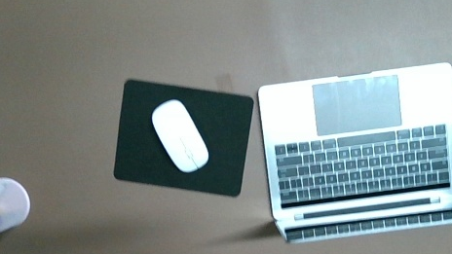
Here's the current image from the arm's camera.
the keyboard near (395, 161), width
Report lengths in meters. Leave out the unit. 0.097
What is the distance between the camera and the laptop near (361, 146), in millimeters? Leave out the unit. 593
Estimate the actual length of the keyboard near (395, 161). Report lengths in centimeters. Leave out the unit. 27.0
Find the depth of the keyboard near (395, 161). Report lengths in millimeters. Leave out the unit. 594
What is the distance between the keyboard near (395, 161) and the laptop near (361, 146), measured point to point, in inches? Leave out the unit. 2.3
